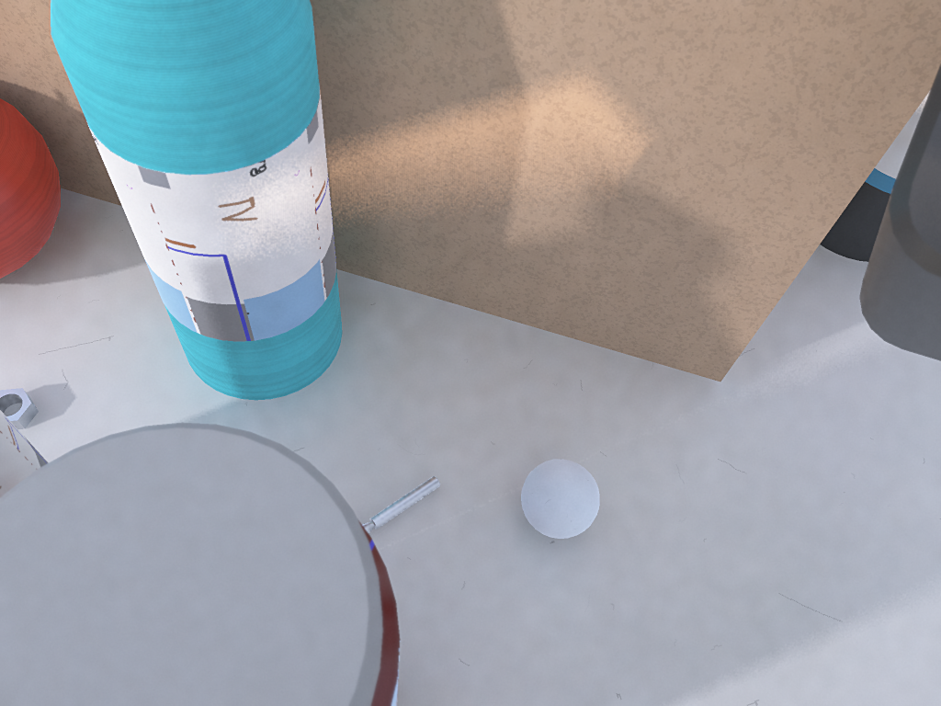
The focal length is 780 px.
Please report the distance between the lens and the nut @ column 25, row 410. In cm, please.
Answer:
Around 26.9 cm
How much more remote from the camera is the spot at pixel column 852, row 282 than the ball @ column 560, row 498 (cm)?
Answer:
Around 9.3 cm
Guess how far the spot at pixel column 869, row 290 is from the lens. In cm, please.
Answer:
Around 14.9 cm
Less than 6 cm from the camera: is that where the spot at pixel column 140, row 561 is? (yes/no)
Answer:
No
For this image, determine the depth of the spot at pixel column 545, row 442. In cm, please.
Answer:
Around 28.8 cm
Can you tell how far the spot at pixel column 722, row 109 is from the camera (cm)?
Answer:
Around 21.0 cm
